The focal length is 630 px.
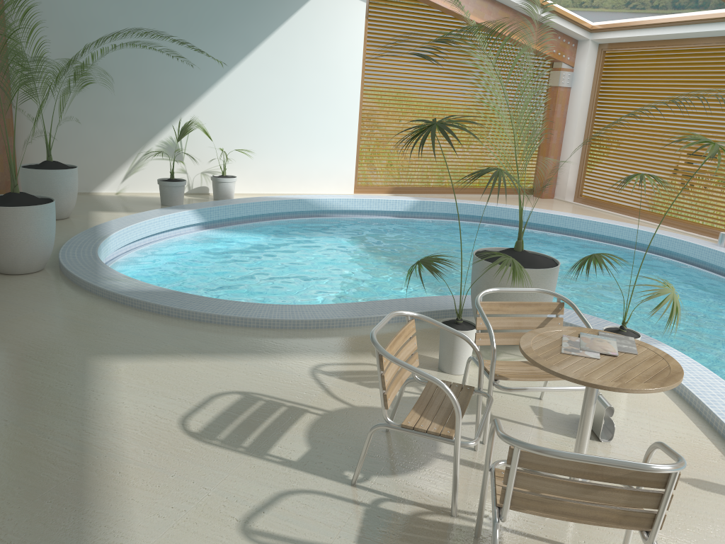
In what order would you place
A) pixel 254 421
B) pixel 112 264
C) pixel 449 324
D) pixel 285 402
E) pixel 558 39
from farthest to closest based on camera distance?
pixel 558 39, pixel 112 264, pixel 449 324, pixel 285 402, pixel 254 421

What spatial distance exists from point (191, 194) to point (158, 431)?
757 centimetres

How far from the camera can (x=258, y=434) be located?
3.34 metres

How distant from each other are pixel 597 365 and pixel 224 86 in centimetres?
874

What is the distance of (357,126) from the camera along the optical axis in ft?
36.6

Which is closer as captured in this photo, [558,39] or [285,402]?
[285,402]

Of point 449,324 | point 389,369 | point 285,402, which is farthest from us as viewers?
point 449,324

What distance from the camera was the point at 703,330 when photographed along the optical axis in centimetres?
629

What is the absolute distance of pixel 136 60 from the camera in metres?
9.50

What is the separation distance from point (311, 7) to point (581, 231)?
5.79 meters

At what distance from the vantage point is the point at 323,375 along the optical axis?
408 centimetres

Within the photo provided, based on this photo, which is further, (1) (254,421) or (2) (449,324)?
(2) (449,324)

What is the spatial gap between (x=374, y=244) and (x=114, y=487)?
21.1 ft

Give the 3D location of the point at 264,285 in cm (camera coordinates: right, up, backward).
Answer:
(-105, -14, -673)

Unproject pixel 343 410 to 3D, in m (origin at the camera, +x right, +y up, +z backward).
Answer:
(-0.11, -0.81, -3.65)

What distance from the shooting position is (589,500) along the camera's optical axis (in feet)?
6.93

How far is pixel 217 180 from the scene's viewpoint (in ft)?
32.4

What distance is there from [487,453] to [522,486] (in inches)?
15.1

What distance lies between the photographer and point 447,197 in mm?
12049

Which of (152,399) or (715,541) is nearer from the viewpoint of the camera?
(715,541)

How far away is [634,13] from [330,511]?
16.8 metres

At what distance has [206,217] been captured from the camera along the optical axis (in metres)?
8.98

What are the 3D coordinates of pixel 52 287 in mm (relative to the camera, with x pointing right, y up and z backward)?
(-2663, -131, -5397)
